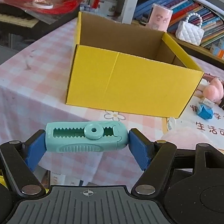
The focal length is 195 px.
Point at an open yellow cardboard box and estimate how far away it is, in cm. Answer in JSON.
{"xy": [130, 75], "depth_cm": 31.2}
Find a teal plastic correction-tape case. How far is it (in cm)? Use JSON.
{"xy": [86, 137], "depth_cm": 13.0}
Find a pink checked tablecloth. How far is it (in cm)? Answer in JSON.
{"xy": [26, 83], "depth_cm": 36.7}
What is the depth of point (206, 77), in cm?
61.3
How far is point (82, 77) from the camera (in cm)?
31.1
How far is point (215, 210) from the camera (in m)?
0.042
